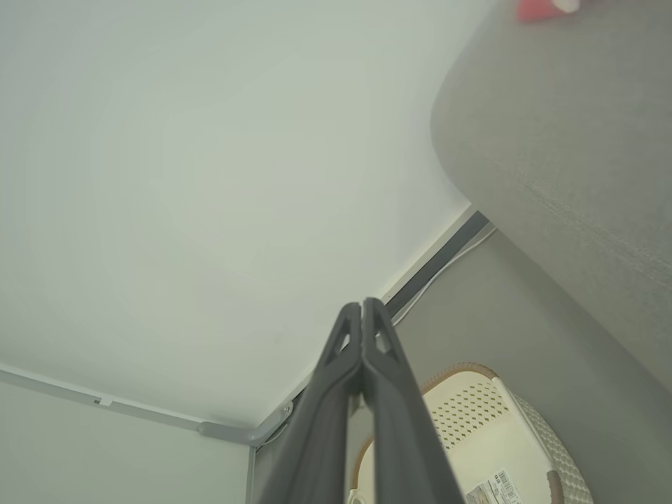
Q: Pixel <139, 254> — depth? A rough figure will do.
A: 0.73 m
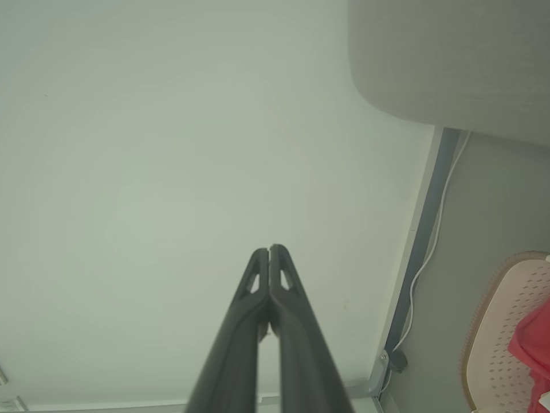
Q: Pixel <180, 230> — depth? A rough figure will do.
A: 0.71 m
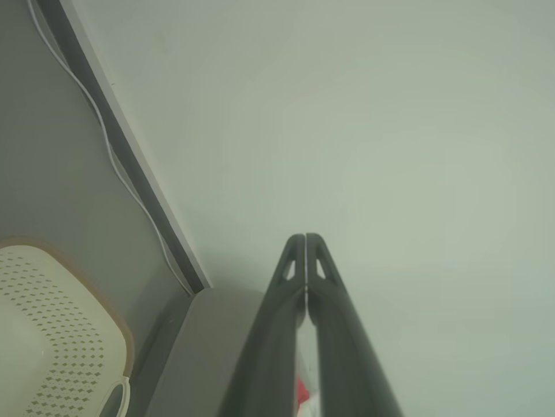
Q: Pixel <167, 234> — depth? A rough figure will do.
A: 0.84 m
